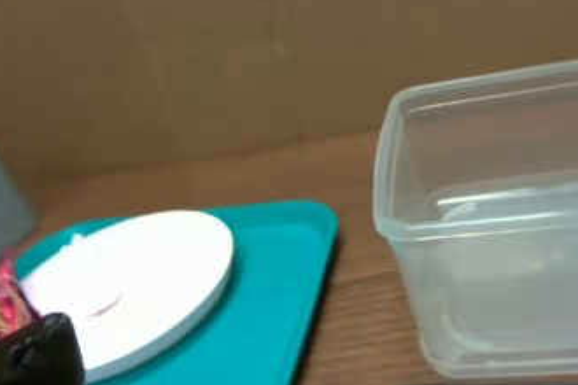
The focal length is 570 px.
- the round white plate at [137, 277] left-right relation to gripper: left
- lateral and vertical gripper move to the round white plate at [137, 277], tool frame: left by 18 cm; down by 23 cm
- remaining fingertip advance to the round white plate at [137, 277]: 30 cm
